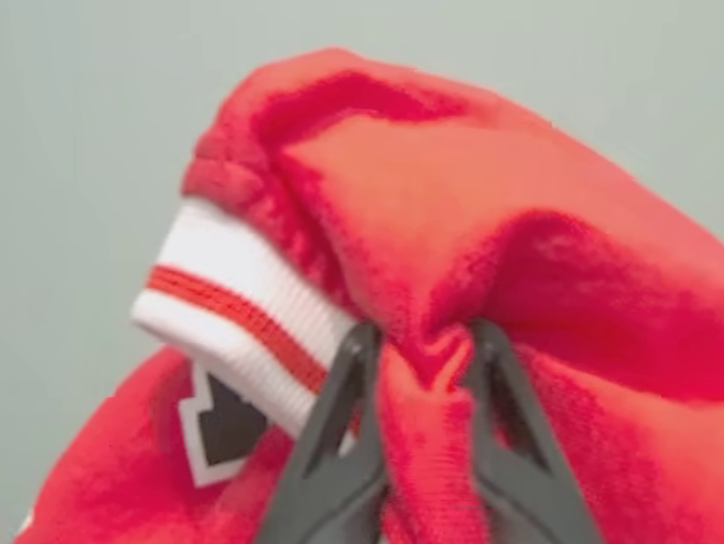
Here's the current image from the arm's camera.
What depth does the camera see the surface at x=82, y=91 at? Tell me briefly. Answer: It's 52.7 centimeters away.
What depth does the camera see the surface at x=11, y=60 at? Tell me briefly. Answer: It's 52.7 centimeters away.
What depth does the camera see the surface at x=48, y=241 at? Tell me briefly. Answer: It's 57.2 centimeters away.
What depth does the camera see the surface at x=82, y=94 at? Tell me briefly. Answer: It's 52.8 centimeters away.
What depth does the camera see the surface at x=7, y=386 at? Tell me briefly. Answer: It's 62.3 centimeters away.
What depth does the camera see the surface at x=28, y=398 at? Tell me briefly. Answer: It's 62.3 centimeters away.
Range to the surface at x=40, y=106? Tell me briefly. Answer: That's 53.6 centimeters.
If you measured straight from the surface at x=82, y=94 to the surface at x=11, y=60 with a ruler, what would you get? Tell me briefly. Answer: It's about 4.8 centimeters.
